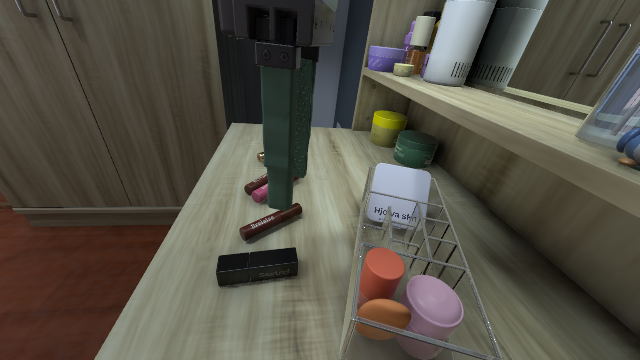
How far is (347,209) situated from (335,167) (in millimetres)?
121

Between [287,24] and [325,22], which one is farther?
[325,22]

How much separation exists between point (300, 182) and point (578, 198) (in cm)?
33.4

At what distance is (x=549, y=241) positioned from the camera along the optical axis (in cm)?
27.8

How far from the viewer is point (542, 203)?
286 mm

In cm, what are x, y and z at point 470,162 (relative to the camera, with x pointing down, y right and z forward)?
(-3.0, 25.8, 39.6)

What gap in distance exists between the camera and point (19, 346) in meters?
0.755

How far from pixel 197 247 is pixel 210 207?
67 mm

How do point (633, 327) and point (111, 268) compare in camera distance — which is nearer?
point (633, 327)

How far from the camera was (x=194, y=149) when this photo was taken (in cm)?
104.6

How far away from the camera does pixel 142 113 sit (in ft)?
3.081

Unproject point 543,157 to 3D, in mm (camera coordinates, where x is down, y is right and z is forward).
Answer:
(-16, 157, 163)

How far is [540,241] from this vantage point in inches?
11.32

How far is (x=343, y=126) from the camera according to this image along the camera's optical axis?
1357 millimetres

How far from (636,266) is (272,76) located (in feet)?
1.148

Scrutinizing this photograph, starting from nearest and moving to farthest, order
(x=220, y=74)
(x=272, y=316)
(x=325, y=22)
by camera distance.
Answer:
1. (x=325, y=22)
2. (x=272, y=316)
3. (x=220, y=74)

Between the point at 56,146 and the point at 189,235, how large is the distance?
47.39 inches

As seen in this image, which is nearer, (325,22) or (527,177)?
(325,22)

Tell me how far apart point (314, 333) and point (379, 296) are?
0.199ft

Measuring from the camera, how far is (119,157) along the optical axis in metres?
1.022

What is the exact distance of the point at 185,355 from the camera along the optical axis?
16.4cm

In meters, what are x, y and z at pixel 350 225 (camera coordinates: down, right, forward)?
(0.058, 0.039, 0.296)

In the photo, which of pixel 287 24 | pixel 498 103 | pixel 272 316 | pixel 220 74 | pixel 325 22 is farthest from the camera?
pixel 220 74
